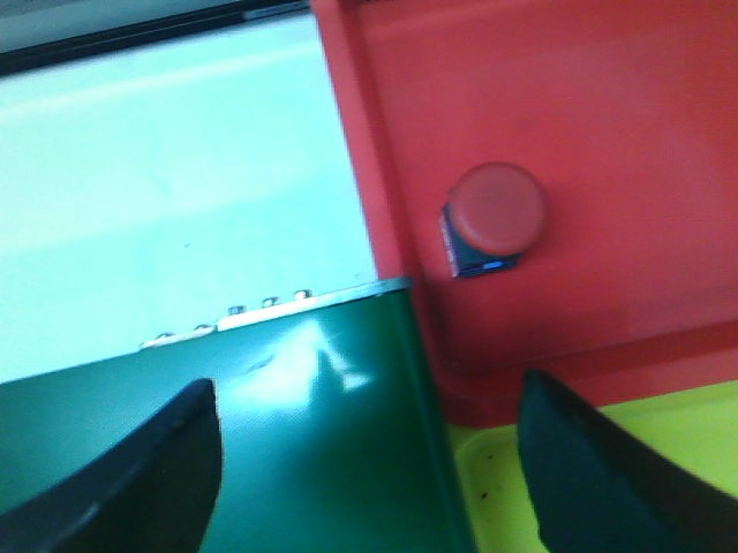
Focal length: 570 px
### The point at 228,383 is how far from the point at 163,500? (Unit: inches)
about 5.5 inches

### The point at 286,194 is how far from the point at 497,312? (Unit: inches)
about 5.0 inches

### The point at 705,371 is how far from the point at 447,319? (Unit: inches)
about 4.5 inches

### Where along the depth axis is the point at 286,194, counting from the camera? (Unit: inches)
about 12.0 inches

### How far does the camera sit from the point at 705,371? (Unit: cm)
about 25.3 centimeters

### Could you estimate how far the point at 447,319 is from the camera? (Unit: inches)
about 11.4 inches

